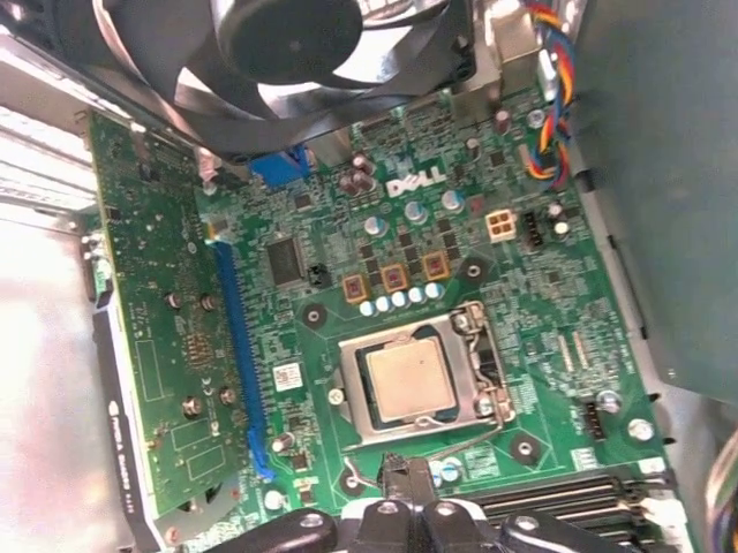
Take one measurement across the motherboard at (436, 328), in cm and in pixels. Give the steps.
True span ≈ 18.5 cm
Endpoints: (126, 348), (620, 317)
Span in the image = √((620 - 126)² + (348 - 317)²) = 495 px
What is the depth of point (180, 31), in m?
0.114
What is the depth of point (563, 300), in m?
0.187
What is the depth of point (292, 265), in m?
0.217
